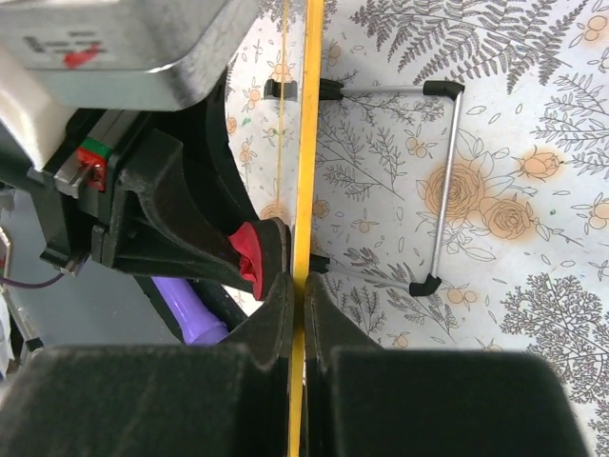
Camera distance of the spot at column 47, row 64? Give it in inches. 2.9in
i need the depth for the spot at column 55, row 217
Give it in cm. 13.3cm
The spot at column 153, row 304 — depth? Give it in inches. 20.2in
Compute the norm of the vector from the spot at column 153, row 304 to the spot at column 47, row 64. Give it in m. 0.486m
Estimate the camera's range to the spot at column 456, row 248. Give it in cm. 27.5cm
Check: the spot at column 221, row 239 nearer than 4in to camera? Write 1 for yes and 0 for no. 0
